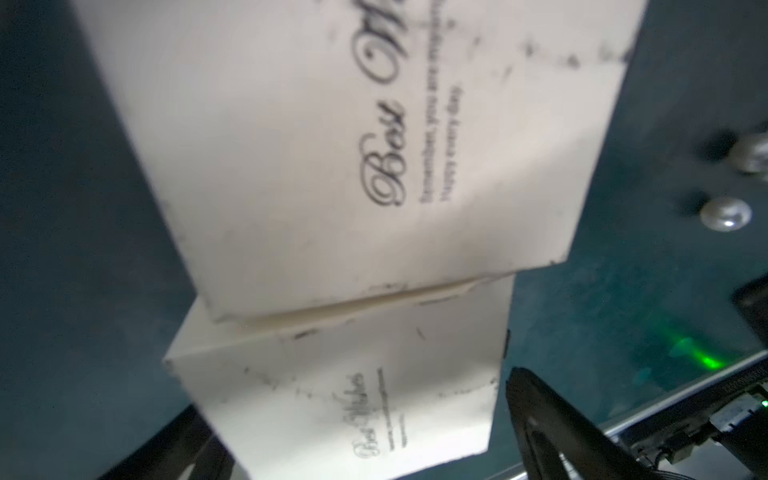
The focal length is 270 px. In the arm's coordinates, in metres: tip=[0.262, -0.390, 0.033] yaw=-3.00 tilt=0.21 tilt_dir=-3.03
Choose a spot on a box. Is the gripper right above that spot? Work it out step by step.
Box: pixel (422, 102)
Spot straight below the gripper: (374, 347)
Gap right in the picture: about 0.003 m
Gap up in the picture: about 0.086 m
Picture right, in the arm's axes = (cos(yaw), sin(yaw)) = (cos(-3.00), sin(-3.00)) = (-0.990, -0.141)
Picture up, in the arm's axes = (-sin(yaw), cos(yaw)) = (0.141, -0.990)
Move = gap right * picture right + gap up * picture up = 0.003 * (-0.990, -0.141) + 0.086 * (0.141, -0.990) = (0.009, -0.086) m
New position = tip + move = (0.262, -0.390) + (0.009, -0.086) = (0.271, -0.476) m
Length of the move = sqrt(0.009^2 + (-0.086)^2) = 0.086 m
Lined up (within 0.02 m)? 0.086 >= 0.02, so no
